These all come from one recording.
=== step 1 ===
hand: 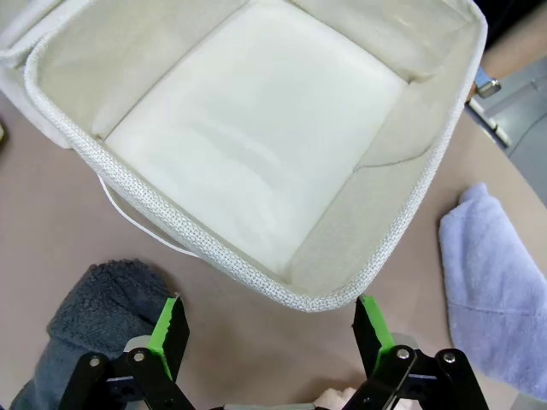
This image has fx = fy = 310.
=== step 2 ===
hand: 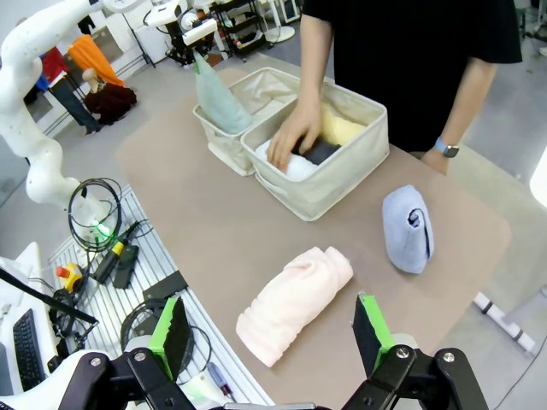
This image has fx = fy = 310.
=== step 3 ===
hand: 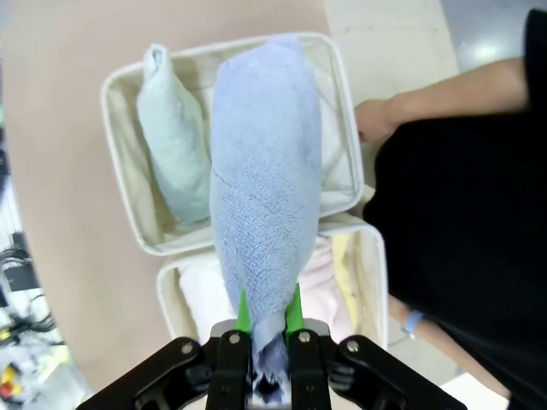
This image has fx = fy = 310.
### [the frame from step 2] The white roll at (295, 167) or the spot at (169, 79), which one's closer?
The white roll at (295, 167)

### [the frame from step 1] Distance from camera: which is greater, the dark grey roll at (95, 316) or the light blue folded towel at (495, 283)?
The light blue folded towel

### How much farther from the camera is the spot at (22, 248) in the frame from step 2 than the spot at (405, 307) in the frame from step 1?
82.6 in

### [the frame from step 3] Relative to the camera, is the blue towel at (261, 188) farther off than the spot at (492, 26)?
No

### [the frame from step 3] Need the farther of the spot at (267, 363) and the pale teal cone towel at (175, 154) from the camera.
The pale teal cone towel at (175, 154)

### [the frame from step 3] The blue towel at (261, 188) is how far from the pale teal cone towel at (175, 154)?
8.4 in

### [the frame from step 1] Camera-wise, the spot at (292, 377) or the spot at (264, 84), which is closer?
The spot at (292, 377)

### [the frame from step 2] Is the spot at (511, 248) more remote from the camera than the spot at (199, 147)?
Yes

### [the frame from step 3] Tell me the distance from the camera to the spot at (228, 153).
6.1 in

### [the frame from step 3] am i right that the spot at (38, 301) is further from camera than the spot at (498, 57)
No

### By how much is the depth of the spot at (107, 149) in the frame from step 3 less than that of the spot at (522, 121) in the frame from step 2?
51.0 in

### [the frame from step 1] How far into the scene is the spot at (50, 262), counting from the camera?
8.7 in

